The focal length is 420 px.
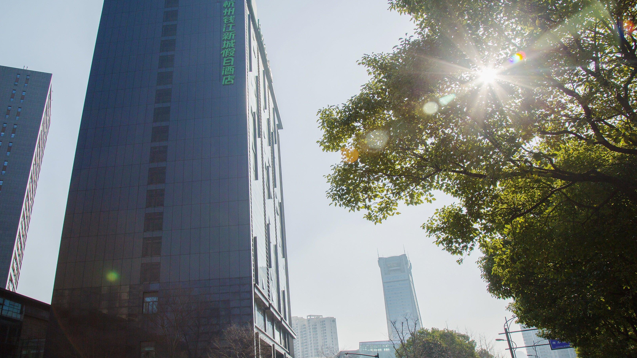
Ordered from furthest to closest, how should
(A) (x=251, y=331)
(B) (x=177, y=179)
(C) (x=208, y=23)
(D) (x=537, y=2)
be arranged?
(C) (x=208, y=23), (B) (x=177, y=179), (A) (x=251, y=331), (D) (x=537, y=2)

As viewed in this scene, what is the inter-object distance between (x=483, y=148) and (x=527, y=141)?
988mm

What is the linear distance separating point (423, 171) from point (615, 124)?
23.5ft

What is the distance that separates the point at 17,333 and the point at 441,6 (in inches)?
2163

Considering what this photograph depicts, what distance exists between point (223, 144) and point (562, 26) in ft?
151

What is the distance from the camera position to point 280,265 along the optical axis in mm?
70888

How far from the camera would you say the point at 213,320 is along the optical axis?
138ft

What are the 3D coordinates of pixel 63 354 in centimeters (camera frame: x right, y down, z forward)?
(-2603, 1789, 4194)

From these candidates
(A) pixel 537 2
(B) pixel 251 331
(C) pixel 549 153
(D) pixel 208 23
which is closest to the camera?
(A) pixel 537 2

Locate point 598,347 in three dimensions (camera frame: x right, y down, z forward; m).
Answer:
(19.08, 11.47, 29.38)

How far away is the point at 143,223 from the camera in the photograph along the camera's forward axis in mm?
48164

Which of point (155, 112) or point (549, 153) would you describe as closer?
point (549, 153)

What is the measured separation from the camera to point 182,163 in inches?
2016

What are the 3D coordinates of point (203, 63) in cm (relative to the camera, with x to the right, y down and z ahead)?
(-1603, -1605, 5726)

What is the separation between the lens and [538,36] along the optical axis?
9.52 m

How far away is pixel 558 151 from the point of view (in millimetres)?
12464

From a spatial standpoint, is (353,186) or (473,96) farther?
(353,186)

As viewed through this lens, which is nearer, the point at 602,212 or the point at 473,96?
the point at 473,96

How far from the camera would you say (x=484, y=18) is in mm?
9781

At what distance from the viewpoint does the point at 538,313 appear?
23.7 meters

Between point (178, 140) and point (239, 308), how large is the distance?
75.0ft

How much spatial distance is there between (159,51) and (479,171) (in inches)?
2264

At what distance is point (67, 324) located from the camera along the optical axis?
43456 mm
